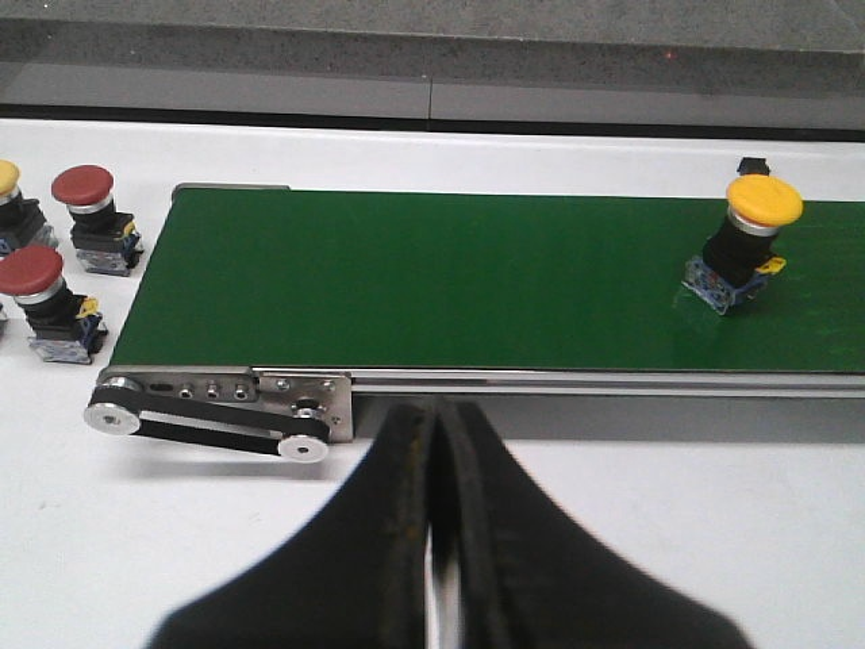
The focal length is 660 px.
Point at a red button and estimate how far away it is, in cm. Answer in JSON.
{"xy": [83, 185], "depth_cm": 43.5}
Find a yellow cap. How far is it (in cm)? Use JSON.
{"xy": [761, 199], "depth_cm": 35.1}
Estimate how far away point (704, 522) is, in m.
0.376
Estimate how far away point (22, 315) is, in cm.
45.2
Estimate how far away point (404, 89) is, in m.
0.595
